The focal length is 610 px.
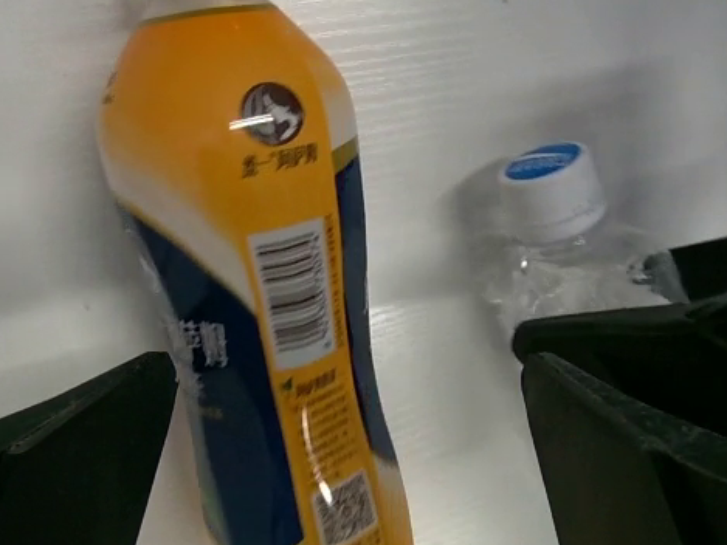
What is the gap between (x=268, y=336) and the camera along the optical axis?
0.139m

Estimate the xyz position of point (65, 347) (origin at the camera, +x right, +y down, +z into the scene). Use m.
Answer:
(-0.090, 0.023, 0.183)

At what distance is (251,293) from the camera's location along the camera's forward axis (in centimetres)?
13.6

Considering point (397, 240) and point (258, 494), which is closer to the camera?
point (258, 494)

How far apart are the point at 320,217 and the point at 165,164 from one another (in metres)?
0.035

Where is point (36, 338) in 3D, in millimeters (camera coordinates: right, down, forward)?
(-97, 20, 179)

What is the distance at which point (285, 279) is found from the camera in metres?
0.137

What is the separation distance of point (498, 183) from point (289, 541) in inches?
5.62

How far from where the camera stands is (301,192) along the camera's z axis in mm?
134

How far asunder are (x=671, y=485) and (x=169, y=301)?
10.9cm

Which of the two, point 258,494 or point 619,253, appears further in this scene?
point 619,253

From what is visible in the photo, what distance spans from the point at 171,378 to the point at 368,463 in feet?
0.183

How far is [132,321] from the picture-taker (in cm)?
18.8

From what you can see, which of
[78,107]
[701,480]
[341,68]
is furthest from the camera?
[341,68]

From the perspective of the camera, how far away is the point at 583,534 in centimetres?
11.0

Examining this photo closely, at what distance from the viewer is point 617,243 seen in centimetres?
24.7

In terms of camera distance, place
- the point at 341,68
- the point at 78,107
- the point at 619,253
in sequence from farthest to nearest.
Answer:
1. the point at 619,253
2. the point at 341,68
3. the point at 78,107

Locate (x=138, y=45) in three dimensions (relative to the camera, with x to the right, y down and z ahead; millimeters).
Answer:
(-50, -51, 137)

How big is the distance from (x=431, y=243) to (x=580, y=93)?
0.081 m

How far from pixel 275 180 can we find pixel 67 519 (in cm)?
7.5

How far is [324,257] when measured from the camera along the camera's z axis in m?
0.141

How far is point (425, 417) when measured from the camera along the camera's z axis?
0.241m

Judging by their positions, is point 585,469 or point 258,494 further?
point 258,494
